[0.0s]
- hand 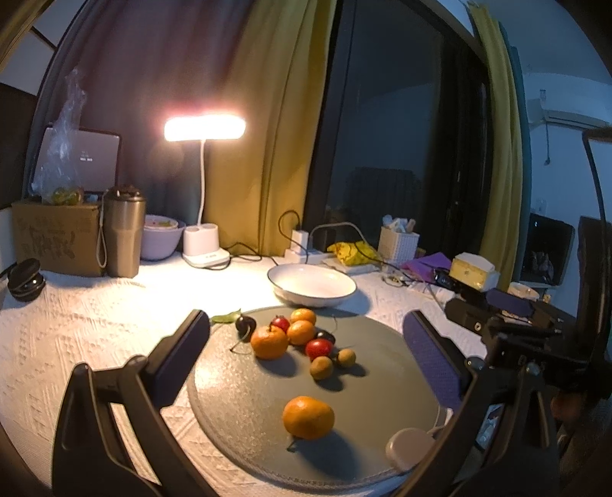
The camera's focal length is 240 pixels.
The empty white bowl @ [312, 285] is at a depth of 48 cm.
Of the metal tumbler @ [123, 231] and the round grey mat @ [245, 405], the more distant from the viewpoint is the metal tumbler.
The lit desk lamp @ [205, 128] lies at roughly 35 cm from the camera.
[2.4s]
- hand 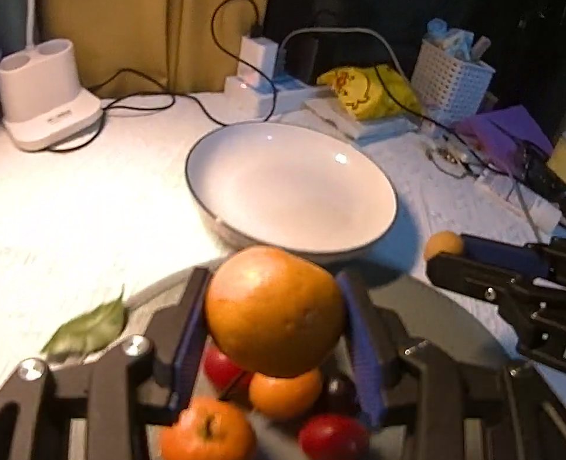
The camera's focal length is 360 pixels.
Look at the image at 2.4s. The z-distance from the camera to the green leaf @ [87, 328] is 18 cm.
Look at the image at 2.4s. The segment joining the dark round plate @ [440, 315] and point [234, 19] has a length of 38 cm.
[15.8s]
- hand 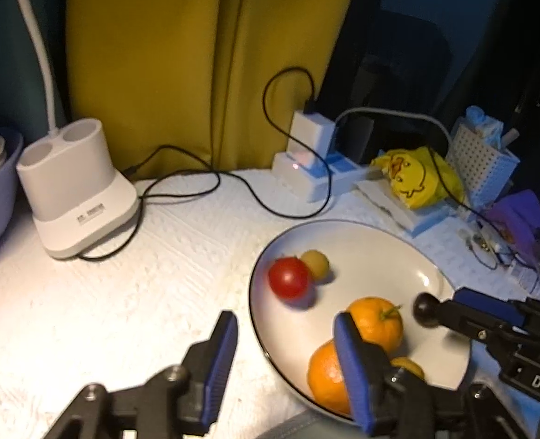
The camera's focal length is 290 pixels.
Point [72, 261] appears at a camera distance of 19 cm.
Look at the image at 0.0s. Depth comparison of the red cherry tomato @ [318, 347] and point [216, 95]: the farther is point [216, 95].
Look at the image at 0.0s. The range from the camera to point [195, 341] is 9 cm.
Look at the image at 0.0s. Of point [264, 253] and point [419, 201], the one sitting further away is point [419, 201].
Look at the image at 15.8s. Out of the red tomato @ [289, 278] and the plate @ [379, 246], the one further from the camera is the plate.
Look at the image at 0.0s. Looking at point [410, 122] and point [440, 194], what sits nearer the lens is point [410, 122].
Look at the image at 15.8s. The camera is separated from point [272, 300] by 19 cm.
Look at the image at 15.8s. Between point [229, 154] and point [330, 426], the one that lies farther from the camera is point [229, 154].
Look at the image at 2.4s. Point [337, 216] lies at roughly 30 cm from the camera.
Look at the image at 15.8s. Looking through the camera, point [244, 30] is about 22 cm away.
